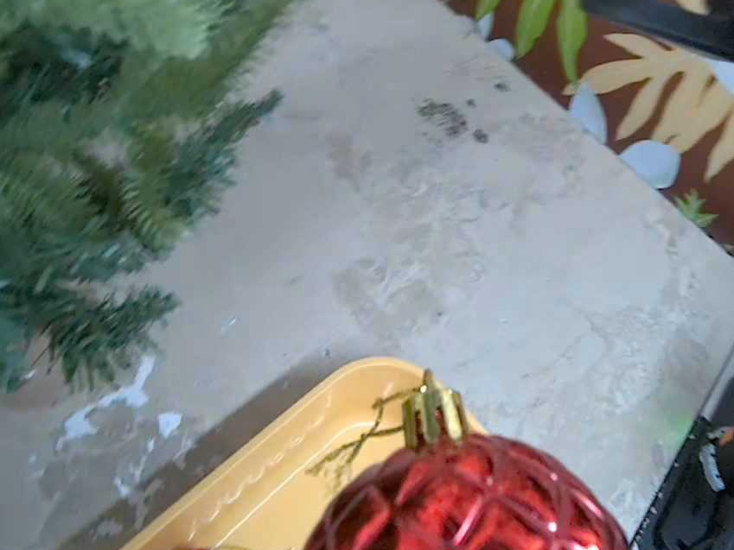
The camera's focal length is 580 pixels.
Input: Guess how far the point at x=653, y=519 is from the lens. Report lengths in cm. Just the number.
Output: 41.7
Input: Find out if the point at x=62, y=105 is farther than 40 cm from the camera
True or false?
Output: False
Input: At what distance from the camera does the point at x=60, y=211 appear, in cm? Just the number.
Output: 24.2
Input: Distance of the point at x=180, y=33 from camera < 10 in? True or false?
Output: True
